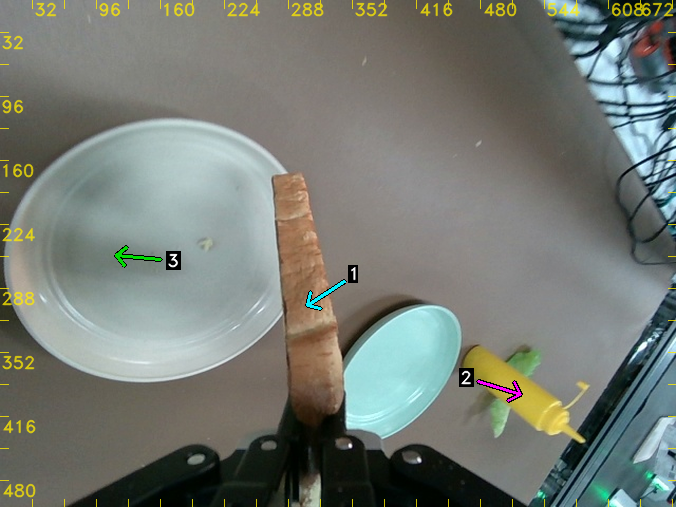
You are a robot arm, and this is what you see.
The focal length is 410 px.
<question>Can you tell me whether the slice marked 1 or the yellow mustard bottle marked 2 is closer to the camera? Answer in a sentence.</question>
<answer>In the comparison between the slice marked 1 and the yellow mustard bottle marked 2, the closer to the camera is the slice.</answer>
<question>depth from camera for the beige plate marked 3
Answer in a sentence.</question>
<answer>The camera is separated from the beige plate marked 3 by 10.9 inches.</answer>
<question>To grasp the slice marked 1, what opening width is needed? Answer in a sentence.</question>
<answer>The width across the slice marked 1 works out to 0.7 inches.</answer>
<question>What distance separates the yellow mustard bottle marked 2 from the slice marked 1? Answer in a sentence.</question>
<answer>Measured in 3D, the distance from the yellow mustard bottle marked 2 to the slice marked 1 is 20.5 inches.</answer>
